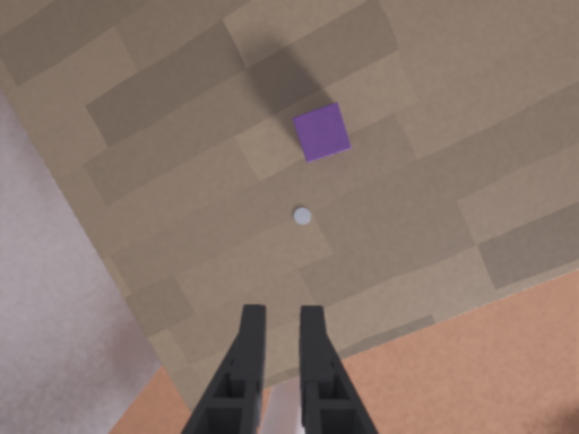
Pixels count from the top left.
<question>Looking at this photo, what's the depth of the cube at (321, 132)?</question>
<answer>around 0.361 metres</answer>
<question>What's the 3D distance the coin at (302, 216) to the cube at (321, 132)?</question>
<answer>around 0.102 metres</answer>
<question>Estimate the camera's range to the coin at (302, 216).</question>
<answer>around 0.423 metres</answer>
<question>how far away is point (486, 295) from the camera in this shot</question>
<answer>around 0.416 metres</answer>
<question>In this picture, how far from the camera is point (570, 0)?</question>
<answer>around 0.353 metres</answer>
<question>Kindly provide the distance between point (184, 8) and point (438, 211).</question>
<answer>around 0.344 metres</answer>
<question>What is the distance between the camera and point (184, 8)?</question>
<answer>around 0.398 metres</answer>
<question>Not the pixel distance, the real one: how far is point (171, 211) from point (120, 181)?</question>
<answer>around 0.070 metres</answer>
